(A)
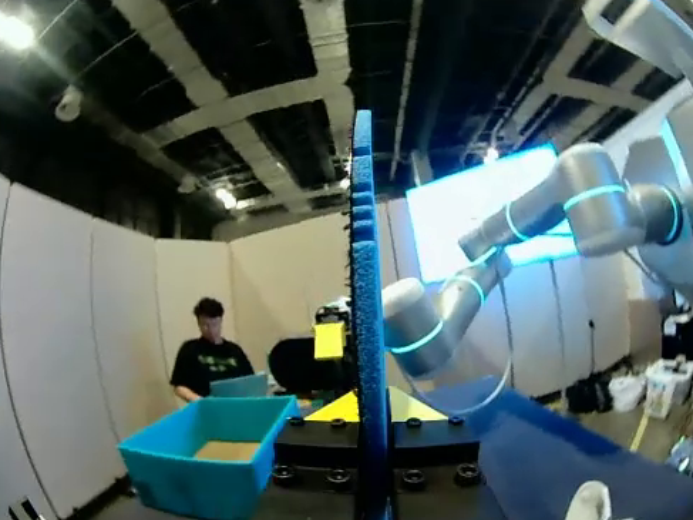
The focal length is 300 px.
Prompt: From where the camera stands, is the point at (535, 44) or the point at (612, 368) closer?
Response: the point at (612, 368)

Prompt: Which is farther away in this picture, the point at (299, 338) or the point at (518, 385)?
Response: the point at (518, 385)

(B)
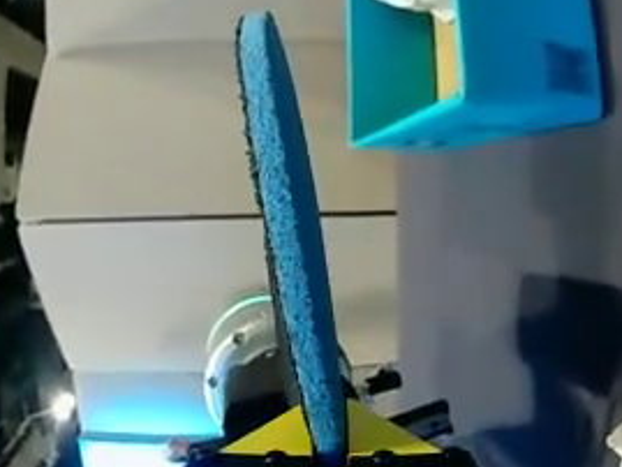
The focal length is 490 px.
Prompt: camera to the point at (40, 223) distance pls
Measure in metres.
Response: around 1.53 m

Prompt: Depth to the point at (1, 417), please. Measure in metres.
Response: around 4.37 m

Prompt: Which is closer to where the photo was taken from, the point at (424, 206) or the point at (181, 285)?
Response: the point at (424, 206)

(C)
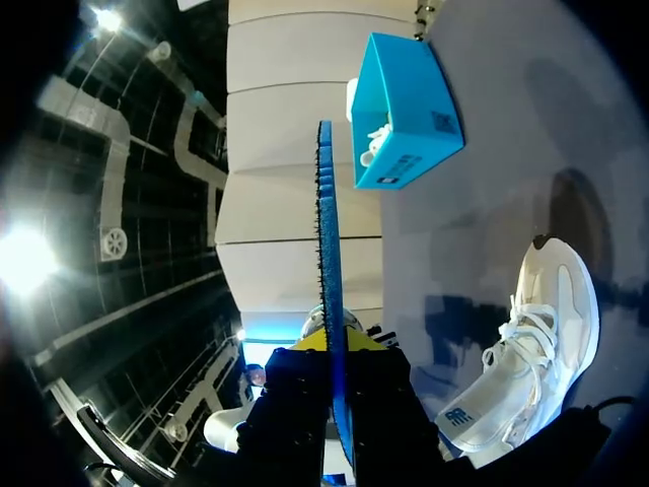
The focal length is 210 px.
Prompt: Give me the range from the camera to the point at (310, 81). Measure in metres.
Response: around 1.44 m

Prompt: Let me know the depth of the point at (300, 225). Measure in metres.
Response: around 1.62 m

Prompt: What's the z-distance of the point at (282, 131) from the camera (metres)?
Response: around 1.64 m

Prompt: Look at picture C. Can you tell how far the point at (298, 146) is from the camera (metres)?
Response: around 1.73 m

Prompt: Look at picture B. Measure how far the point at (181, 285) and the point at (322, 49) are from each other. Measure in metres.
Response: around 1.07 m

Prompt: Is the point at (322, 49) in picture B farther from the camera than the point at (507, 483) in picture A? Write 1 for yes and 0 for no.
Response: 1

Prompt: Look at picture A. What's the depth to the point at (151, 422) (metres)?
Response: around 1.69 m

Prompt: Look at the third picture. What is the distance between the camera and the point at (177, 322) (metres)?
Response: around 4.69 m

